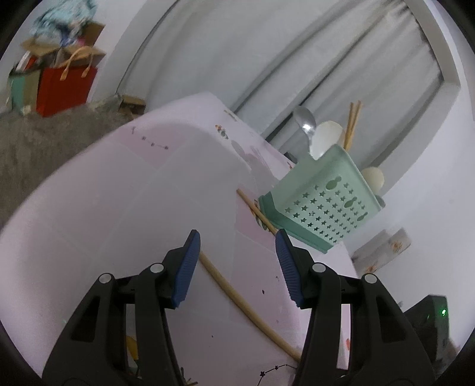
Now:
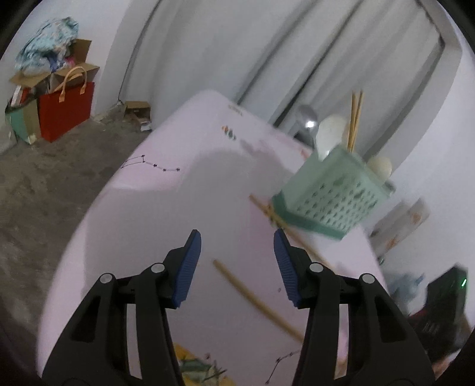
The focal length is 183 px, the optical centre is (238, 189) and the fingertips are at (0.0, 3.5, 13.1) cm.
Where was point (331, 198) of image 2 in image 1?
[322, 202]
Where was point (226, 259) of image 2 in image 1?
[213, 256]
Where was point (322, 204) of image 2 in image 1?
[312, 207]
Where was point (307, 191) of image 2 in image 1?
[299, 191]
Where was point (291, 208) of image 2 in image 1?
[279, 208]
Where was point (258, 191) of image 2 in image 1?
[245, 187]
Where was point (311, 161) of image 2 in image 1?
[304, 161]
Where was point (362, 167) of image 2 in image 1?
[356, 172]
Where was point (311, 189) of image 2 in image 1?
[303, 189]
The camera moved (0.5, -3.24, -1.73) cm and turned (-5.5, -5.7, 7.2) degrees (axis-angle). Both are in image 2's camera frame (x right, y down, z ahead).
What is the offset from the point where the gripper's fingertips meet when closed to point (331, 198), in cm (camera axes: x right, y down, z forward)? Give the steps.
Same point in image 1: (322, 202)
Lens distortion: small
With the camera's turn undone = (322, 202) rotated by (5.5, 5.7, -7.2) degrees = (345, 172)
Shift in y = 172 - 198 = -26 px
Pixels from centre = 172 - 189 = -17 px
Depth = (focal length · move down - pixels from centre · move ahead) / shift = (183 · (-3.24) - (-17) · (-1.73)) / (-26) = (-592.92 - 29.41) / (-26) = -622.33 / (-26) = 23.9 cm
Right of the camera ≈ 13.4 cm
Down from the camera ≈ 1.4 cm
Offset = (right, down, depth) - fingertips = (13.4, 1.4, 23.9) - (0.0, 3.5, 13.1) = (13.4, -2.1, 10.8) cm
Is that point where the fingertips would close? no
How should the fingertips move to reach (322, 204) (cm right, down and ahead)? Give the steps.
Same point in image 1: (312, 207)
Lens distortion: small
With the camera's turn undone = (312, 207) rotated by (5.5, 5.7, -7.2) degrees = (335, 179)
Shift in y = 179 - 204 = -25 px
Pixels from centre = 179 - 189 = -10 px
Depth = (focal length · move down - pixels from centre · move ahead) / shift = (183 · (-3.24) - (-10) · (-1.73)) / (-25) = (-592.92 - 17.3) / (-25) = -610.22 / (-25) = 24.4 cm
Right of the camera ≈ 12.1 cm
Down from the camera ≈ 2.2 cm
Offset = (right, down, depth) - fingertips = (12.1, 2.2, 24.4) - (0.0, 3.5, 13.1) = (12.1, -1.3, 11.3) cm
Is that point where the fingertips would close? no
